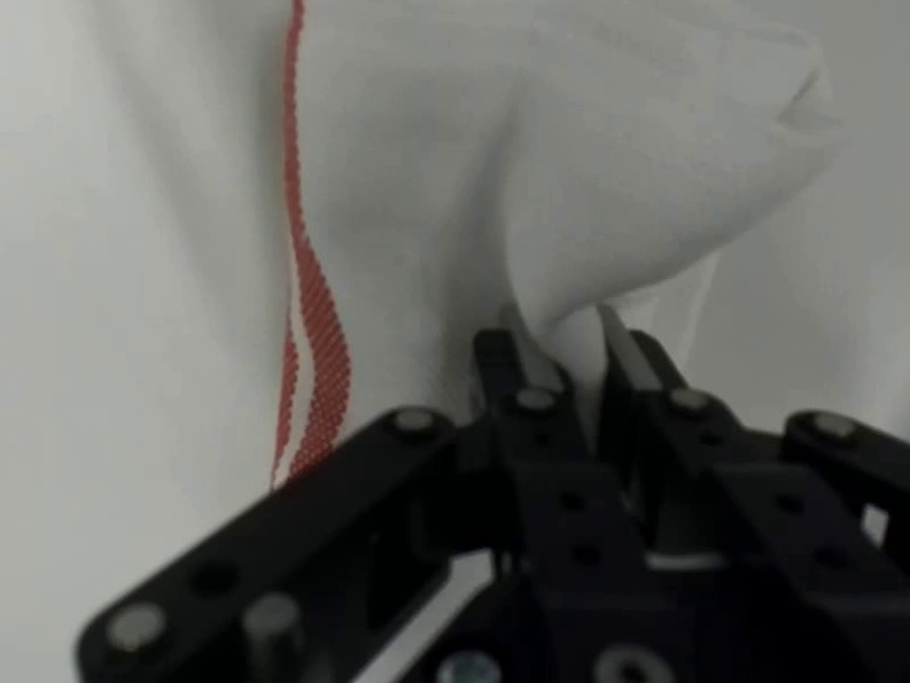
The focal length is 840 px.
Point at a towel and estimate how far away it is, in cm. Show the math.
Position in the image: (557, 116)
Opposite edges: (285, 194), (773, 206)
Apparent size = sqrt((773 - 285)**2 + (206 - 194)**2) = 488 px
True size ~ 9.3 cm
Depth = focal length * true size / apparent size = 840 * 9.3 / 488 = 16.0 cm
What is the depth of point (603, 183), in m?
0.146
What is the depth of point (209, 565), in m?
0.091
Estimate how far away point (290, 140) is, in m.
0.172
